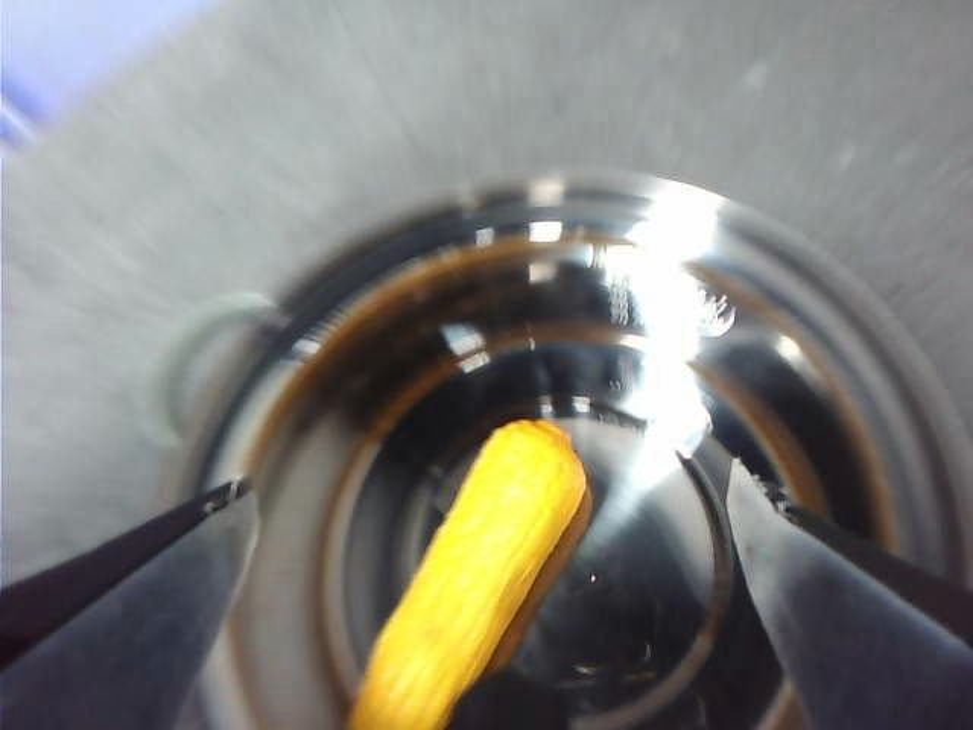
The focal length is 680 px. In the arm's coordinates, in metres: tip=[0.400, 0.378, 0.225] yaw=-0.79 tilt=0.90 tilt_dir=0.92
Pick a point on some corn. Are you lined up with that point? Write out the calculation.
Corn: pixel (522, 498)
Going straight down, the gripper lands at: (562, 626)
Gap right in the picture ≈ -0.009 m
Gap up in the picture ≈ 0.037 m
Picture right, in the arm's axes = (cos(yaw), sin(yaw)) = (cos(-0.79), sin(-0.79)) = (0.704, -0.710)
Picture up, in the arm's axes = (-sin(yaw), cos(yaw)) = (0.710, 0.704)
Move = gap right × picture right + gap up × picture up = -0.009 × (0.704, -0.710) + 0.037 × (0.710, 0.704) = (0.020, 0.032) m
New position = tip + move = (0.400, 0.378) + (0.020, 0.032) = (0.420, 0.410) m
Distance to move = √(0.020² + 0.032²) = 0.038 m
Lined up (within 0.02 m)? 0.038 ≥ 0.02, so no
